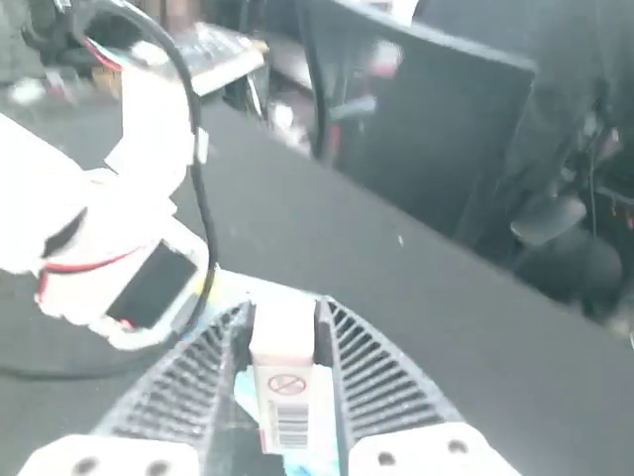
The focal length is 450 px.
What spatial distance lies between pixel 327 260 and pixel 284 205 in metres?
0.098

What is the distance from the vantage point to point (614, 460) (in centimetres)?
33.2

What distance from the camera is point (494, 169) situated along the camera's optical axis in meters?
0.690

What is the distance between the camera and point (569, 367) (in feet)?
1.301

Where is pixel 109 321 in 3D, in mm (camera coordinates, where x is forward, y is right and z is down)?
(156, -70, 30)

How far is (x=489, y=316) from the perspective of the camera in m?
0.431

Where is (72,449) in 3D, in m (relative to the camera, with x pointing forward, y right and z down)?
(0.073, -0.039, 0.035)

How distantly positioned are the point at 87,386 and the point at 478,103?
1.982 feet

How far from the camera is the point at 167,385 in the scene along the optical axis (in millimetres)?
92

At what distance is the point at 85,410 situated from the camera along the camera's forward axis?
0.297m

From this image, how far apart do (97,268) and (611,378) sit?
1.413 ft

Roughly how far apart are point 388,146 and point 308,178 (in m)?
0.270

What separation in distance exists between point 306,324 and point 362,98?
0.715m

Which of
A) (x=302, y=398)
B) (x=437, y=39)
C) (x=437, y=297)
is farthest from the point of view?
(x=437, y=39)

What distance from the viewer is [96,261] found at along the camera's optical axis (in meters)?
0.149

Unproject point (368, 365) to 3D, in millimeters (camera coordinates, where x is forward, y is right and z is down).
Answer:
(99, 12, 29)

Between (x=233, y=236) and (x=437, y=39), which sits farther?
(x=437, y=39)

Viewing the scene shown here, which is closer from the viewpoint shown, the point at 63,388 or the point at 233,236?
the point at 63,388

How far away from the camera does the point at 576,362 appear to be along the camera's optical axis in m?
0.402

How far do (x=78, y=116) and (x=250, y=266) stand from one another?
1.247ft

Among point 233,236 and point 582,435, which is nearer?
point 582,435

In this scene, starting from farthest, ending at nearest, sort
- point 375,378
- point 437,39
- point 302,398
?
point 437,39
point 302,398
point 375,378

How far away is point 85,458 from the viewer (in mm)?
72
